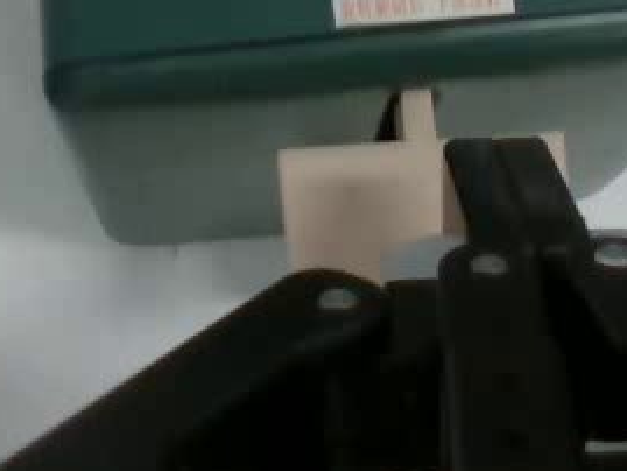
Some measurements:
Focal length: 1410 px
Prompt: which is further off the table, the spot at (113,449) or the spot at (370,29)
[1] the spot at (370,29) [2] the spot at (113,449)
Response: 2

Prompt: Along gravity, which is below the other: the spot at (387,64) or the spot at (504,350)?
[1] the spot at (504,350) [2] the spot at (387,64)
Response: 2

